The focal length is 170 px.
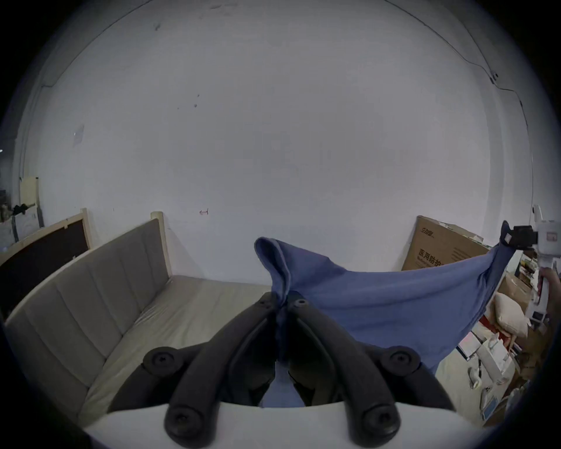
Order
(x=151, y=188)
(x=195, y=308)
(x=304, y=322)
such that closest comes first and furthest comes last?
(x=304, y=322) → (x=195, y=308) → (x=151, y=188)

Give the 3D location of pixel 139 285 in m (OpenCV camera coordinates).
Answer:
(-0.641, 0.274, 0.540)

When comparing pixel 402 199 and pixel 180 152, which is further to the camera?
pixel 402 199

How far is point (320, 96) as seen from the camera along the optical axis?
2.073ft

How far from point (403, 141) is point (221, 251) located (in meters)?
1.187

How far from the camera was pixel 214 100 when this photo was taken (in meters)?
0.618

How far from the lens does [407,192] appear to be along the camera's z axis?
781 millimetres

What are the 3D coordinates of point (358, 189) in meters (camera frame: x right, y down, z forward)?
(0.397, -0.183, 0.773)

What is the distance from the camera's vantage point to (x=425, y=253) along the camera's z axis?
2.455ft

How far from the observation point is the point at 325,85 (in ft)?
2.005

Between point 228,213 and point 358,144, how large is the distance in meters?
0.730

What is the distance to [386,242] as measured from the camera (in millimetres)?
868

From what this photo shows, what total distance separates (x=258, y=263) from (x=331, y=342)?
0.838 m

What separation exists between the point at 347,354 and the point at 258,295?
2.728 ft

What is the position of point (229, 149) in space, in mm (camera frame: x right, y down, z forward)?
(-238, -354, 698)

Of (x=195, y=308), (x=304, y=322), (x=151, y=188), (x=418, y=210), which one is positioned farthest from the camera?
(x=418, y=210)

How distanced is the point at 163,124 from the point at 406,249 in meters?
1.637

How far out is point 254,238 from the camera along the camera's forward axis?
827 millimetres

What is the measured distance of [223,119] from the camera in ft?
2.144

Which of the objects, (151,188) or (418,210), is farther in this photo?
(418,210)

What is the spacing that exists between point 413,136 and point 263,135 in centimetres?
86.6

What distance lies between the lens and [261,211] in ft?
2.592

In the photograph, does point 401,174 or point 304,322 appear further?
point 401,174
